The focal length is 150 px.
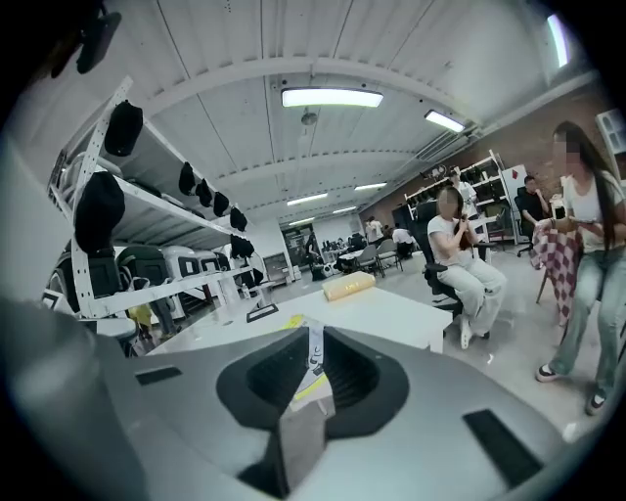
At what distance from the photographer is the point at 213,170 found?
211.1 cm

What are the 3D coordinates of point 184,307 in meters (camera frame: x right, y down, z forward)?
(-3.231, 1.318, 2.807)

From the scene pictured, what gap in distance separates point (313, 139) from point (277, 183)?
1.446m

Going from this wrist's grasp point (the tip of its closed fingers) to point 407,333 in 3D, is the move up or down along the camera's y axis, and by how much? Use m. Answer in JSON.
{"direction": "down", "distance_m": 0.118}

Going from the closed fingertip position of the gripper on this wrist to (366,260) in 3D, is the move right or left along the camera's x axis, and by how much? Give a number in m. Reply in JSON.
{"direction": "right", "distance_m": 1.031}

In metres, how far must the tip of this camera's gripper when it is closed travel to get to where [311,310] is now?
0.466

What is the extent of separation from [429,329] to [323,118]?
106.43 inches

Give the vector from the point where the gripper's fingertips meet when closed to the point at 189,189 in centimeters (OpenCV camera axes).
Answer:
(-80.3, -46.8, 62.5)

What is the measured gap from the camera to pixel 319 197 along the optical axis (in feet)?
13.099

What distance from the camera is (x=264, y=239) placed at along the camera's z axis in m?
4.698

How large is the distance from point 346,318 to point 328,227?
170.52 inches

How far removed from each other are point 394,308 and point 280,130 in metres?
2.597

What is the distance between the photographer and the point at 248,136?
1727 mm

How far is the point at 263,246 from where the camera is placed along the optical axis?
4692 mm

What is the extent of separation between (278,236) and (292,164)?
2515mm

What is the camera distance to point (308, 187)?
399.4 centimetres

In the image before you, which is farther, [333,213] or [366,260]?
[333,213]

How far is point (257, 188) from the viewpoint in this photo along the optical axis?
3.223 m

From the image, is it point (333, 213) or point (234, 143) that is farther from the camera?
point (333, 213)

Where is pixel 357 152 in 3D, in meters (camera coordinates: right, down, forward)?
(0.934, -2.298, 2.886)

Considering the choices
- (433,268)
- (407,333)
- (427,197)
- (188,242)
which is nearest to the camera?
(407,333)

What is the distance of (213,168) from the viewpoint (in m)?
2.063

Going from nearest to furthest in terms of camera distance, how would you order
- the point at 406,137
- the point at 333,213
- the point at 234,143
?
the point at 234,143, the point at 406,137, the point at 333,213

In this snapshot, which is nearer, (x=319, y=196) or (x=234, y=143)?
(x=234, y=143)

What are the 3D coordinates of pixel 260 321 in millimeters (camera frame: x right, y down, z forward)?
(-232, 283, 569)

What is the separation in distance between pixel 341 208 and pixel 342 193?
496mm

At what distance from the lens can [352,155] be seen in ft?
9.470
